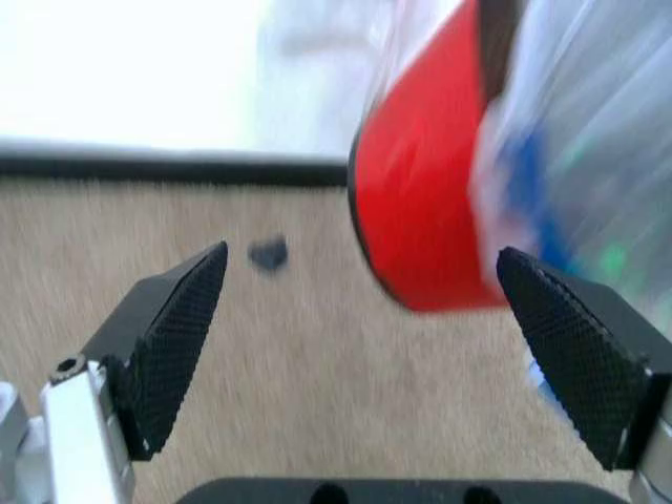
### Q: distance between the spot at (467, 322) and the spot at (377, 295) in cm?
17.0 centimetres

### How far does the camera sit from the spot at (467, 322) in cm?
59.5 centimetres

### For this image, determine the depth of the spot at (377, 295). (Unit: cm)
56.1 centimetres

